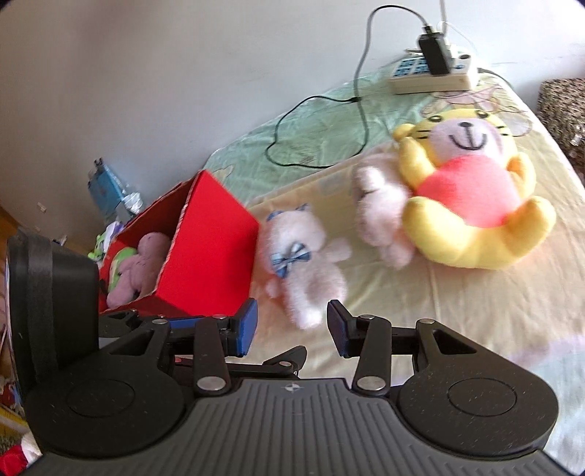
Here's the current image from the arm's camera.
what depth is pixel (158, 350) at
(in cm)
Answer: 6.6 cm
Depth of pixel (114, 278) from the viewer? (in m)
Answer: 0.393 m
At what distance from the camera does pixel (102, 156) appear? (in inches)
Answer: 33.3 in
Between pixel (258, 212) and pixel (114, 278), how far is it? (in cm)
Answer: 28.1 cm
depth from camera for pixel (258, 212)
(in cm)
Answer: 43.7 cm
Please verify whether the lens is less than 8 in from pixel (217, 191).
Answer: no
